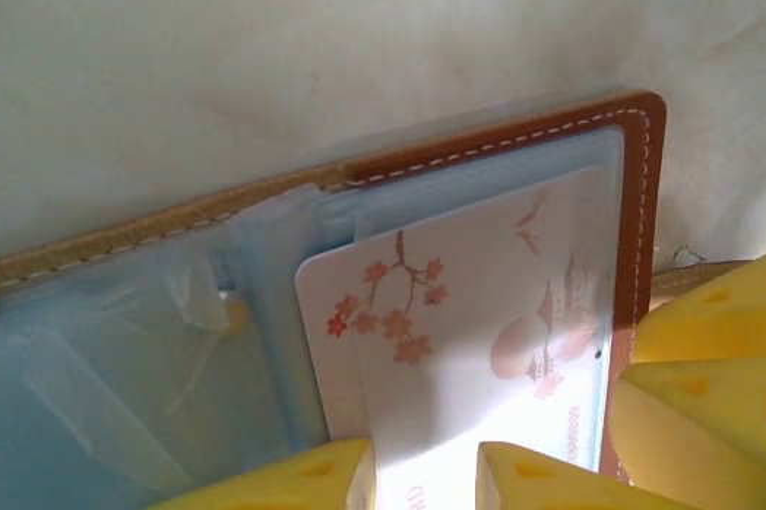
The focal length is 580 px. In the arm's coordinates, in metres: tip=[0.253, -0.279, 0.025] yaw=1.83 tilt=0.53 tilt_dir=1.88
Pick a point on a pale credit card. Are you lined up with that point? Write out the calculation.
Pale credit card: at (472, 328)
Where the gripper would land: (411, 452)
Gap right in the image ≈ 0.012 m
Gap up in the image ≈ 0.021 m
Image right, in the arm's axes = (cos(yaw), sin(yaw)) = (cos(1.83), sin(1.83)) = (-0.256, 0.967)
Image up, in the arm's axes = (-sin(yaw), cos(yaw)) = (-0.967, -0.256)
Move = gap right × image right + gap up × image up = 0.012 × (-0.256, 0.967) + 0.021 × (-0.967, -0.256) = (-0.023, 0.006) m
New position = tip + move = (0.253, -0.279) + (-0.023, 0.006) = (0.230, -0.273) m
Length of the move = √((-0.023)² + 0.006²) = 0.024 m
Lined up (within 0.02 m)? 0.024 ≥ 0.02, so no
